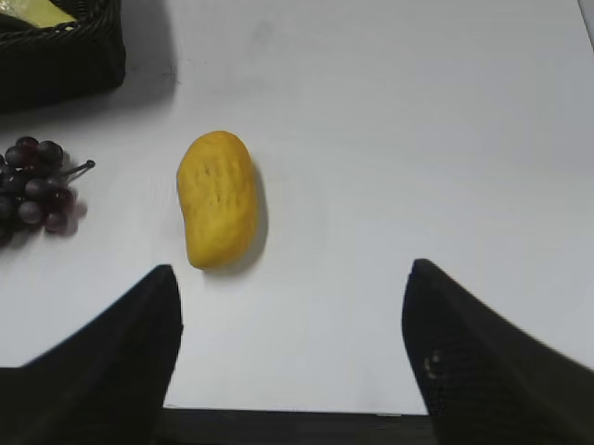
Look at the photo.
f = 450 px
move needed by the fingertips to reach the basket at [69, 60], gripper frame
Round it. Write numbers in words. Left eighteen centimetres, up three centimetres, forward thirty centimetres.
